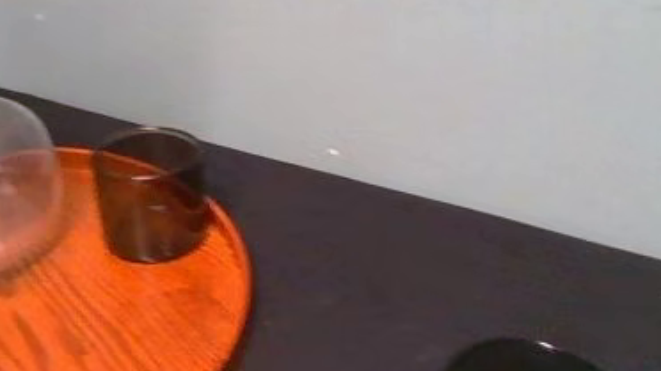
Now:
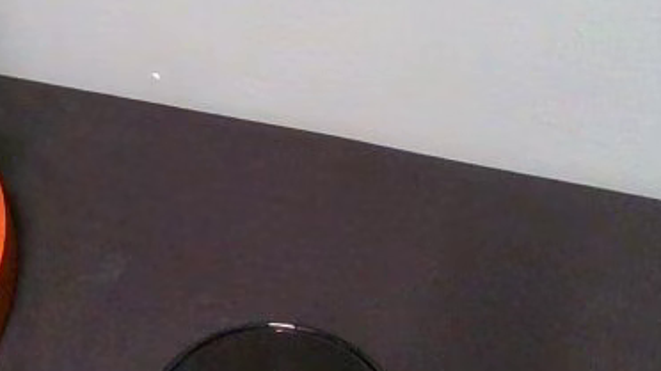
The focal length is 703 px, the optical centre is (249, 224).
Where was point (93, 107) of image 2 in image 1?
[282, 172]
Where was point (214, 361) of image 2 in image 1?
[466, 351]
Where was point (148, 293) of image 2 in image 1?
[357, 317]
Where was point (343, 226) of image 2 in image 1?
[506, 282]
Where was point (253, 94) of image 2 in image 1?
[419, 174]
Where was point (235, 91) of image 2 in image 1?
[404, 169]
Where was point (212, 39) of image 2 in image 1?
[392, 127]
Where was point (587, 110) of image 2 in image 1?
out of view
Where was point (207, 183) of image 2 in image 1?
[389, 240]
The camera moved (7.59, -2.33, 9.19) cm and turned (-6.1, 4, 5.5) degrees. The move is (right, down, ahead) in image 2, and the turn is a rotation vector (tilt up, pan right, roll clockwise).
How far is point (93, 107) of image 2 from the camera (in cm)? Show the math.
Same point in image 1: (282, 172)
Lens distortion: small
Corrected for the turn = (282, 172) rotated by (6.1, -4, -5.5) degrees = (224, 95)
Disparity in x = 224 − 93 = 131 px
Pixels from centre = 224 − 249 = -25 px
Depth = (focal length × move right − pixels from centre × move ahead) / disparity = (703 × 7.59 − (-25) × 9.19) / 131 = (5335.77 − (-229.75)) / 131 = 5565.52 / 131 = 42.5 cm
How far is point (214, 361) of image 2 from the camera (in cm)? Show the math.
Same point in image 1: (466, 351)
Lens distortion: small
Corrected for the turn = (466, 351) rotated by (6.1, -4, -5.5) degrees = (418, 255)
Disparity in x = 418 − 214 = 204 px
Pixels from centre = 418 − 249 = 169 px
Depth = (focal length × move right − pixels from centre × move ahead) / disparity = (703 × 7.59 − 169 × 9.19) / 204 = (5335.77 − 1553.11) / 204 = 3782.66 / 204 = 18.5 cm
